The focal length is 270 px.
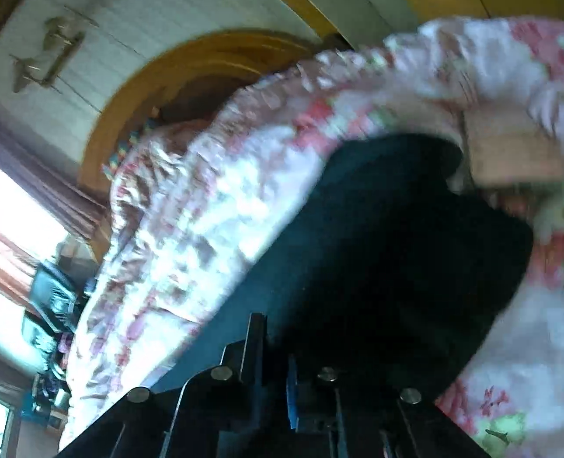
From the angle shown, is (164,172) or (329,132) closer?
(329,132)

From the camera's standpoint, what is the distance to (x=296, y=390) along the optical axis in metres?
0.071

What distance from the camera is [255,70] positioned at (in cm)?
158.4

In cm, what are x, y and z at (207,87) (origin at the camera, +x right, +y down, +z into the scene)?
(-47.6, -93.7, 153.9)

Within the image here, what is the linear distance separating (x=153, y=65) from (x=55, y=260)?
1.739 m

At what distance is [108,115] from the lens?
55.02 inches

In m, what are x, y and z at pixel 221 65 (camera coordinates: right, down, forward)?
(-0.383, -1.088, 1.507)

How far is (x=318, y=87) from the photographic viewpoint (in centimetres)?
60.8

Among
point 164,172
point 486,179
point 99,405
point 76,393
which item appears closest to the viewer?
point 486,179

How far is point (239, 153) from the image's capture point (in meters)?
0.443

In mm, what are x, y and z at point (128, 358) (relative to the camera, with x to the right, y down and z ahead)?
(-311, 257, 433)

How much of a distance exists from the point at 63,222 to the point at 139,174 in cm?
87.1

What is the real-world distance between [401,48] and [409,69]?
0.329ft

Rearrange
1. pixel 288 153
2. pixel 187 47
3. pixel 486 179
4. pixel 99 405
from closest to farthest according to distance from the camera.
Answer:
1. pixel 486 179
2. pixel 288 153
3. pixel 99 405
4. pixel 187 47

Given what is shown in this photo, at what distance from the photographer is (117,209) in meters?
1.297

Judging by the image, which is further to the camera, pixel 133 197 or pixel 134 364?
pixel 133 197

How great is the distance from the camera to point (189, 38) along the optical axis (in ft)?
4.559

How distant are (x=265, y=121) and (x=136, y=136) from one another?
4.001 feet

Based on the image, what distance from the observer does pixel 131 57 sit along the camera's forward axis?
131.9 centimetres

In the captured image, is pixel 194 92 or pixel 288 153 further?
pixel 194 92

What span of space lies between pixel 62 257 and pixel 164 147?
1420 mm

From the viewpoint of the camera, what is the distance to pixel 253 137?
1.457ft

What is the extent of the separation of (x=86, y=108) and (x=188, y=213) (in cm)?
158.6
